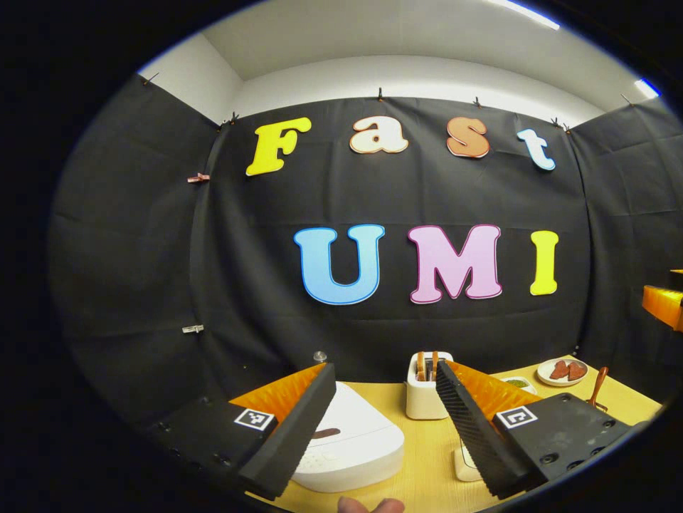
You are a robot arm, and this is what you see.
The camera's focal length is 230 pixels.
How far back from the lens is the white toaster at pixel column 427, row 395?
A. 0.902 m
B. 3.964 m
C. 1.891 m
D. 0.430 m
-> D
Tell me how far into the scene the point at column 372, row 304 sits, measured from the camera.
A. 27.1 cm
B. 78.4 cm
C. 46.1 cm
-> B
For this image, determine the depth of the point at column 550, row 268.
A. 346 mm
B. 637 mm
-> B
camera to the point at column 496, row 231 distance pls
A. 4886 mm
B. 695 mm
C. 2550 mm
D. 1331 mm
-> B
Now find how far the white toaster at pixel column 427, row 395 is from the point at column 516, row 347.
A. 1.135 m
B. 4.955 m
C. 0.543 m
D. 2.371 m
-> C
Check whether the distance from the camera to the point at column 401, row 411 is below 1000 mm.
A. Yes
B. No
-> A
